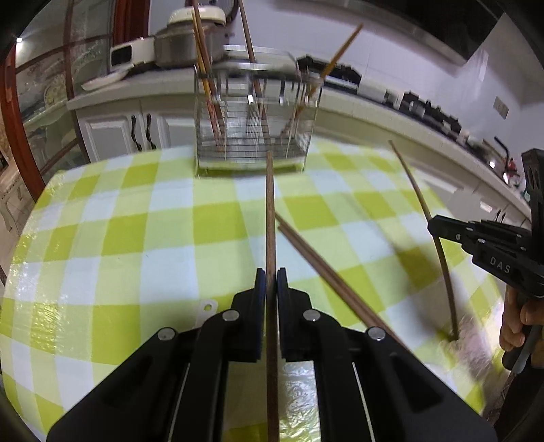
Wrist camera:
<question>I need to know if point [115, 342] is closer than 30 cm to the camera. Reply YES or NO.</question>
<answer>YES.</answer>
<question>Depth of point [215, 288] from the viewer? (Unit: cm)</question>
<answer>17.4 cm.</answer>
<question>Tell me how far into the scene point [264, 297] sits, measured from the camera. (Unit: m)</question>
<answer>0.097 m.</answer>
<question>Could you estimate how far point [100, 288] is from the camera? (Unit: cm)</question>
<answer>14.8 cm.</answer>
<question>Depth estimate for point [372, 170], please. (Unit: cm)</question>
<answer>35.9 cm.</answer>
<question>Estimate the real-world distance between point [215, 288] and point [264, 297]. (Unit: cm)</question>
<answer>9.2 cm.</answer>
